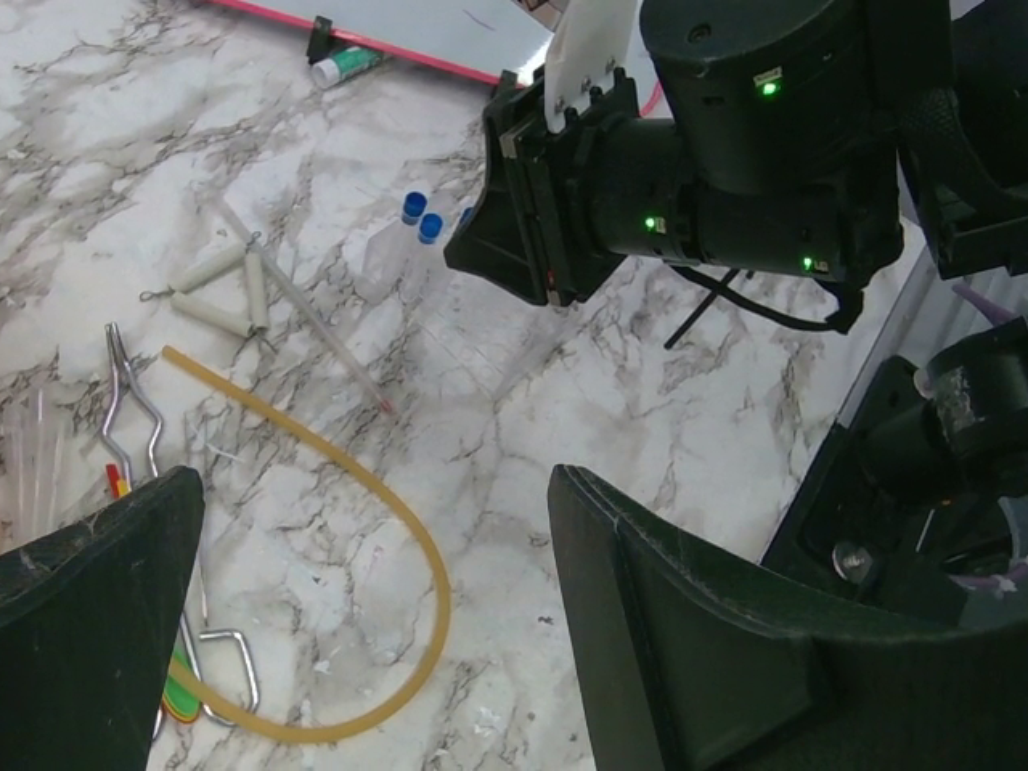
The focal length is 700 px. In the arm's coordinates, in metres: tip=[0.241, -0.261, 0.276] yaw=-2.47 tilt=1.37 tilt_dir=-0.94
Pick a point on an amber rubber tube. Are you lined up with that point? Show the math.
Amber rubber tube: pixel (289, 734)
Where the gripper would land if lowered straight down: (306, 653)
Gap right in the picture: about -0.006 m
Gap up in the picture: about -0.040 m
Picture right, in the arm's axes = (cos(yaw), sin(yaw)) = (cos(-2.47), sin(-2.47)) = (-0.783, -0.622)
Picture up, in the arm's axes = (-sin(yaw), cos(yaw)) = (0.622, -0.783)
Move = gap right * picture right + gap up * picture up = -0.006 * (-0.783, -0.622) + (-0.040) * (0.622, -0.783) = (-0.020, 0.035) m
New position = tip + move = (0.241, -0.261) + (-0.020, 0.035) = (0.221, -0.226) m
Length of the move = sqrt((-0.020)^2 + 0.035^2) = 0.040 m
Lined up (within 0.02 m)? 0.040 >= 0.02, so no
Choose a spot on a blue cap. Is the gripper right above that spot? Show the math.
Blue cap: pixel (432, 224)
Where the gripper would land if lowered straight down: (306, 653)
Gap right in the picture: about 0.053 m
Gap up in the picture: about 0.226 m
Picture right, in the arm's axes = (cos(yaw), sin(yaw)) = (cos(-2.47), sin(-2.47)) = (-0.783, -0.622)
Picture up, in the arm's axes = (-sin(yaw), cos(yaw)) = (0.622, -0.783)
Move = gap right * picture right + gap up * picture up = 0.053 * (-0.783, -0.622) + 0.226 * (0.622, -0.783) = (0.099, -0.210) m
New position = tip + move = (0.241, -0.261) + (0.099, -0.210) = (0.340, -0.471) m
Length of the move = sqrt(0.099^2 + (-0.210)^2) = 0.232 m
Lined up (within 0.02 m)? 0.232 >= 0.02, so no
